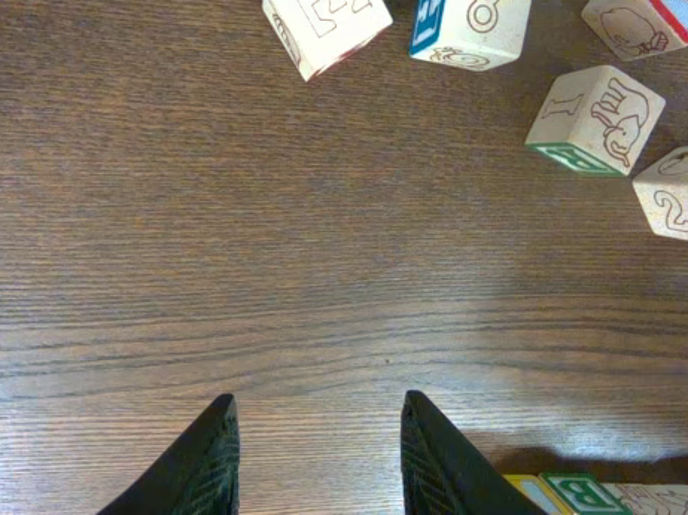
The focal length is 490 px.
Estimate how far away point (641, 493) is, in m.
0.24
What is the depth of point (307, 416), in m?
0.21
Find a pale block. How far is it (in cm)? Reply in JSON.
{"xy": [599, 113], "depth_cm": 17.4}
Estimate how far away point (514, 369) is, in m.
0.22
